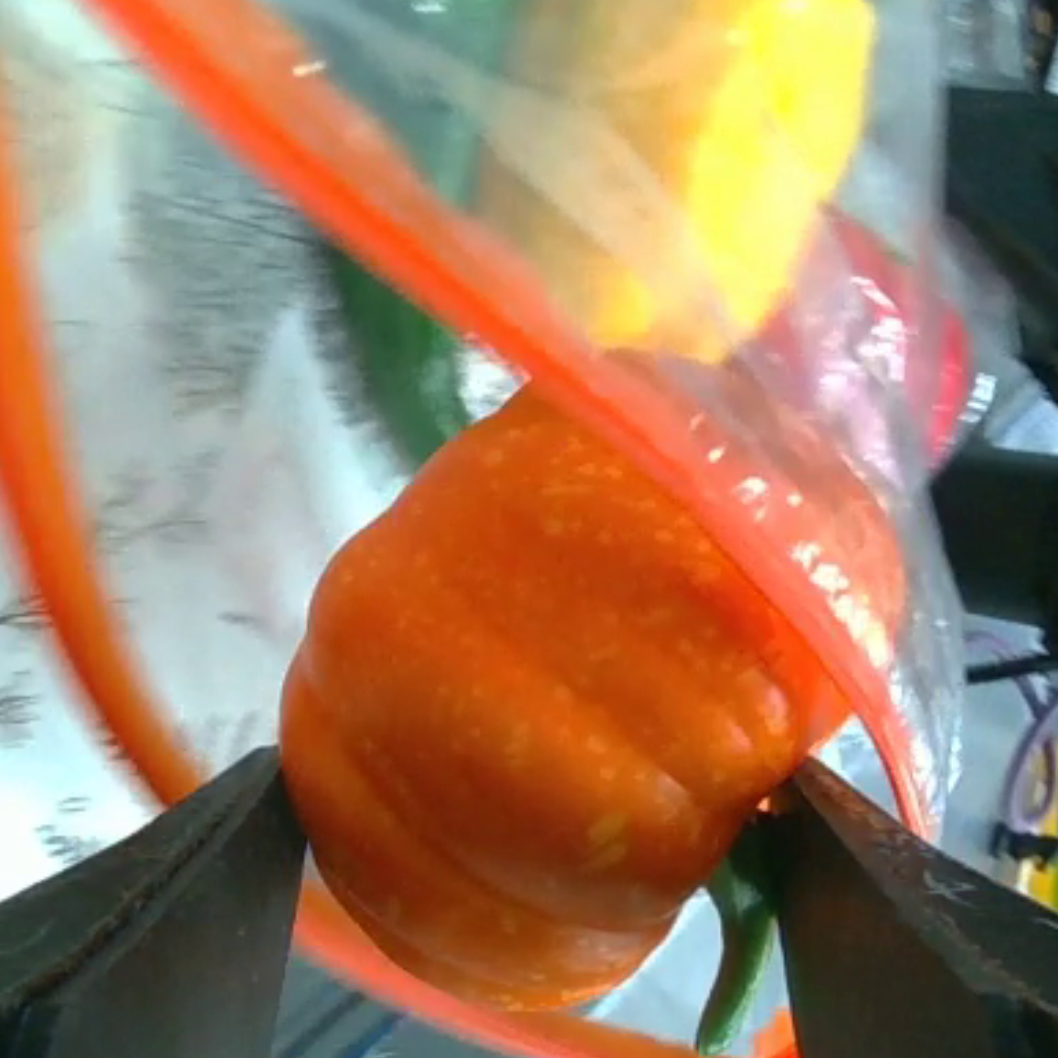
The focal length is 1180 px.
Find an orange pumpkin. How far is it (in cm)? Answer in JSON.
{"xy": [557, 700], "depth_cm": 12.0}
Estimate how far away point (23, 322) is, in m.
0.169
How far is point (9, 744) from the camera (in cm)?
18.0
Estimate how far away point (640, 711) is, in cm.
12.1
